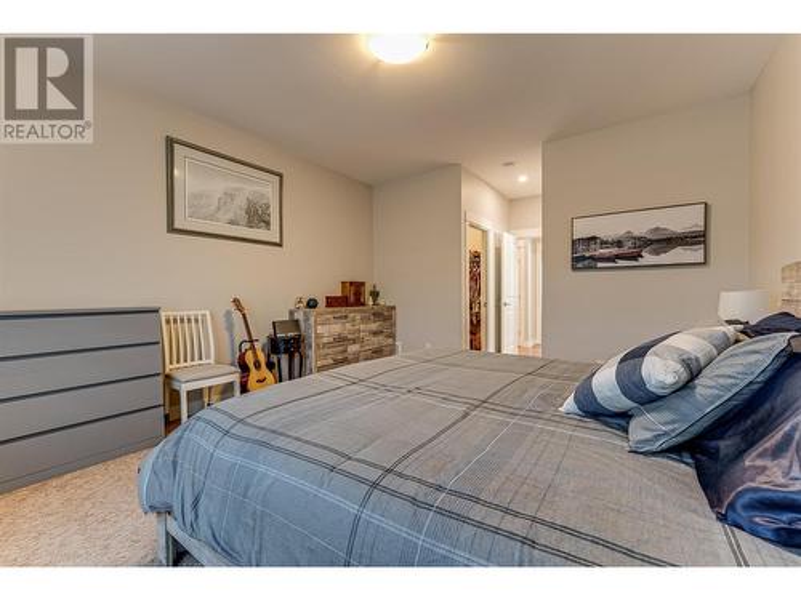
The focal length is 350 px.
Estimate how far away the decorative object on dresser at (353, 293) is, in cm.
439.5
